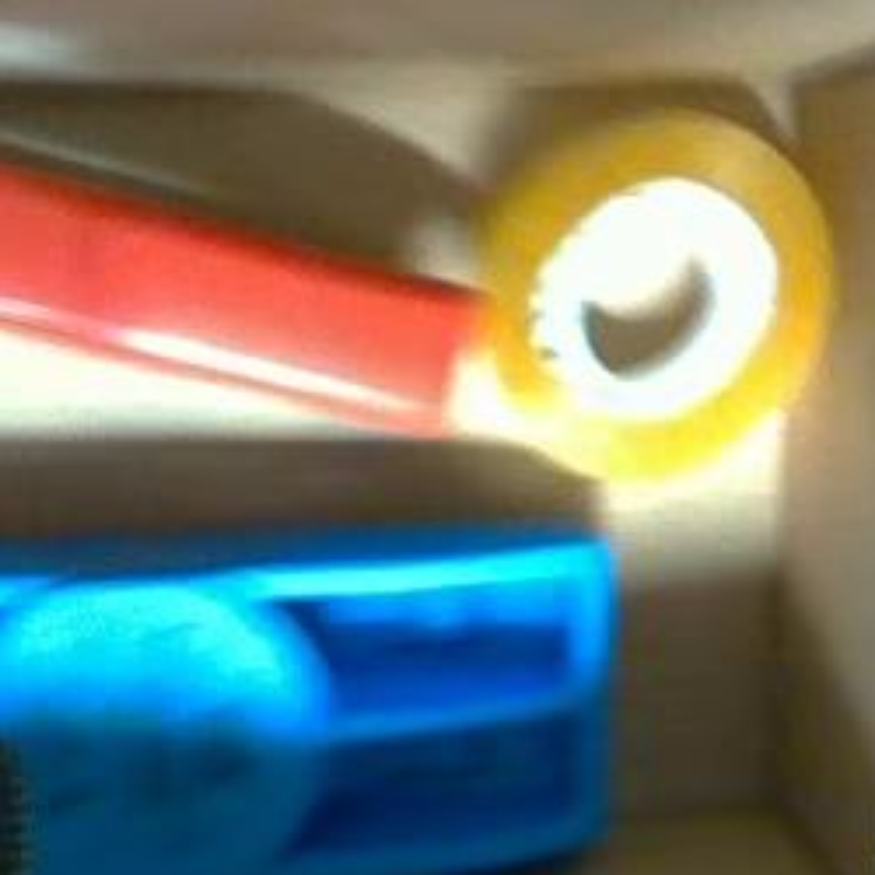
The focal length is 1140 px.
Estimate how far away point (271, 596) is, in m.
0.166
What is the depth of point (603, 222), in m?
0.169
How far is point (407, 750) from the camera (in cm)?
17.6
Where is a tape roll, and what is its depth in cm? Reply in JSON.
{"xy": [663, 190], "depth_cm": 16.8}
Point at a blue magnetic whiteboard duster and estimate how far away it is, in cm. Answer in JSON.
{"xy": [295, 708], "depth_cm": 16.8}
